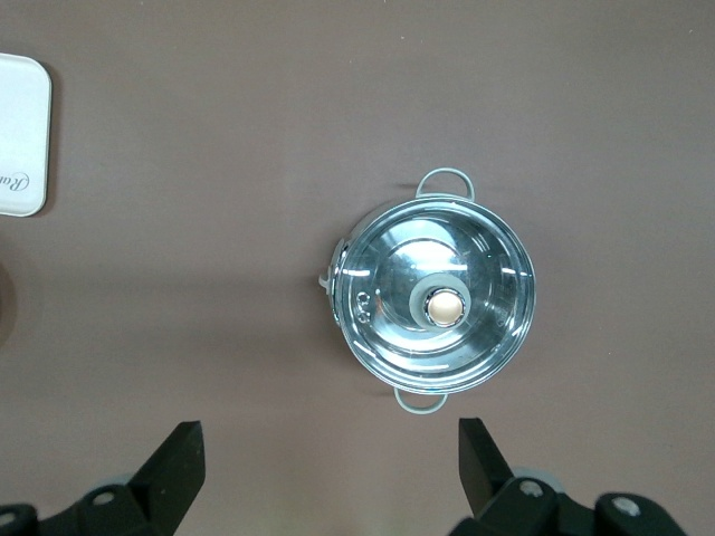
How much should the hand move in the plane normal to the approach direction to point right at the pot @ (428, 284)?
[A] left 9 centimeters / up 1 centimeter
[B] right 9 centimeters / up 1 centimeter
Answer:
[B] right 9 centimeters / up 1 centimeter
Depth estimate for the pot @ (428, 284), please.
[A] 31 centimeters
[B] 49 centimeters
[C] 20 centimeters
Answer:
[B] 49 centimeters
